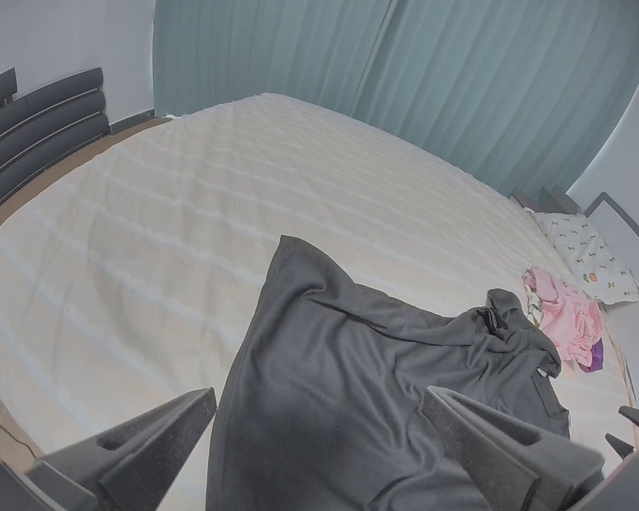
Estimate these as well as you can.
depth from camera for the spot at pixel <301, 381>
A: 13.0 centimetres
B: 20.4 centimetres
Answer:
B
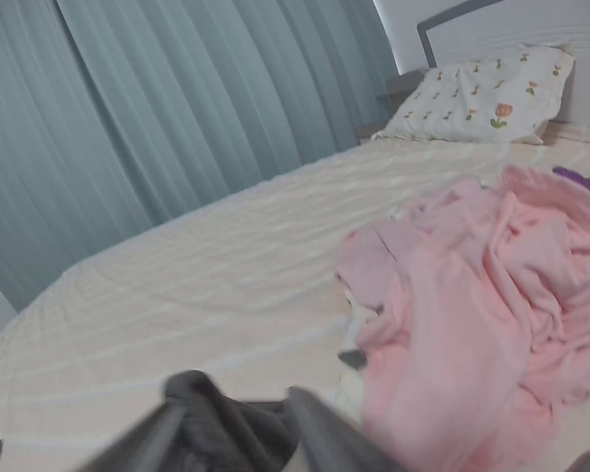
depth from camera for the spot at pixel <30, 190>
A: 191.7 centimetres
B: 57.7 centimetres
C: 105.2 centimetres
D: 349.5 centimetres
Answer:
C
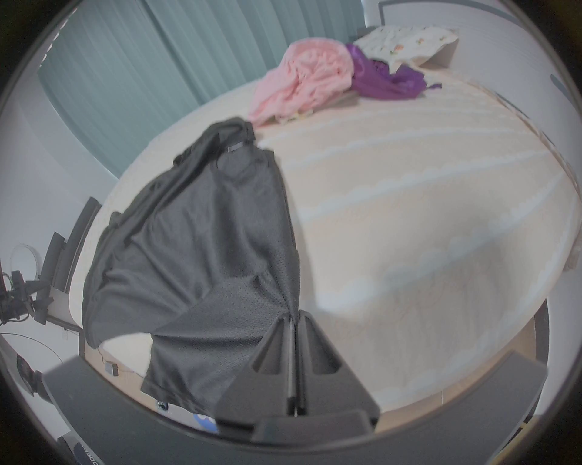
depth from camera for the spot at pixel <342, 262>
A: 15.9 centimetres
B: 32.9 centimetres
C: 22.9 centimetres
D: 11.1 centimetres
Answer:
D
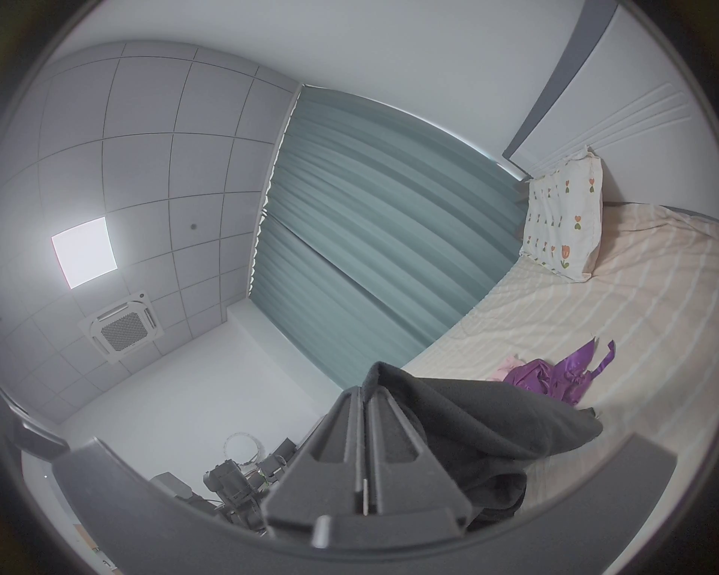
depth from camera for the spot at pixel <286, 407>
A: 256.9 centimetres
B: 130.5 centimetres
Answer:
A
